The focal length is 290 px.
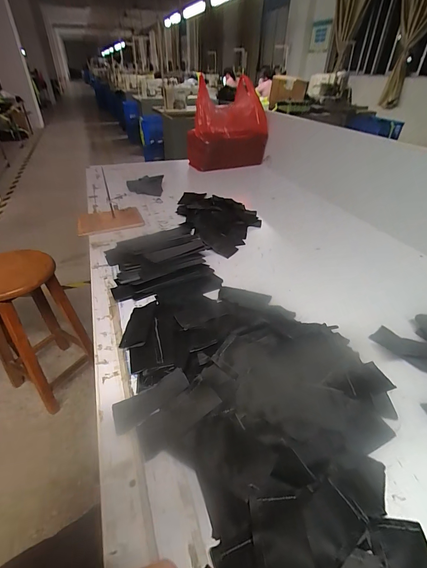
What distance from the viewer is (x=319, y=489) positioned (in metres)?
0.334

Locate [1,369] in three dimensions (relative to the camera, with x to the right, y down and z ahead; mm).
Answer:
(-1032, 416, 1422)

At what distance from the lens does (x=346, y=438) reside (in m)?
0.375

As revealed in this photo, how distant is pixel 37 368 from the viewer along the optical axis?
1.121 metres

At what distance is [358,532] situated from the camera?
0.305 metres

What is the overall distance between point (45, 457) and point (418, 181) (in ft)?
5.253

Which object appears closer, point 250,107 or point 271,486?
point 271,486

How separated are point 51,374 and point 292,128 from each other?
166.1 cm

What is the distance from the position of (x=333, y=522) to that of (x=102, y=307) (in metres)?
0.516

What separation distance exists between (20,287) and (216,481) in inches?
35.44

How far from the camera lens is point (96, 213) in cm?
102.6

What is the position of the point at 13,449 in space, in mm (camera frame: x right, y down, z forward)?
(-785, 652, 1147)

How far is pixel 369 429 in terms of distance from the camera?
0.381m

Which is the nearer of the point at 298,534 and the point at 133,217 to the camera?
the point at 298,534

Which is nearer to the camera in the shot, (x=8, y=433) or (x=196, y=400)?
(x=196, y=400)

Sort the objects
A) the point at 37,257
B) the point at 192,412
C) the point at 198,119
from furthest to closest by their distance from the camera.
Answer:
the point at 198,119
the point at 37,257
the point at 192,412

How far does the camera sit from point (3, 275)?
1046 mm

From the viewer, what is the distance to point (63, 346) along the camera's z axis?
1480mm

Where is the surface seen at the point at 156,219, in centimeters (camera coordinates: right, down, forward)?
(-19.5, -22.3, 100.3)

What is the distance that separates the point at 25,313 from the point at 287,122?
164.0 cm

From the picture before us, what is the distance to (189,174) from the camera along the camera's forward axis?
57.24 inches

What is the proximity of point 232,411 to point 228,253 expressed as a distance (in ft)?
1.575

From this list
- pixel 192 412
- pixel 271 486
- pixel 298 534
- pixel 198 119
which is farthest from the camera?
pixel 198 119
